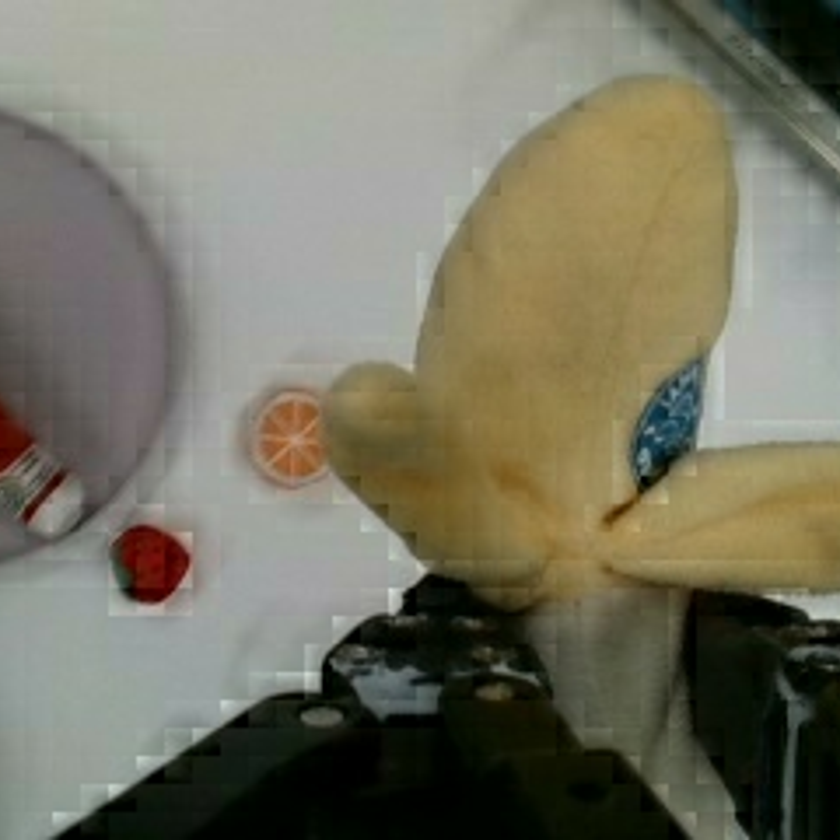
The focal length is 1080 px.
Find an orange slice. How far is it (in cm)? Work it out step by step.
Position in the image: (288, 446)
Opposite edges: (282, 394), (291, 484)
Apparent size = √((291 - 282)² + (484 - 394)²) = 90 px
Physical size ≈ 5.1 cm
Depth = focal length × physical size / apparent size = 1080 × 5.1 / 90 = 61.2 cm
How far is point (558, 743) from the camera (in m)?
0.102
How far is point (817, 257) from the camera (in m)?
0.604
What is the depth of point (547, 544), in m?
0.166
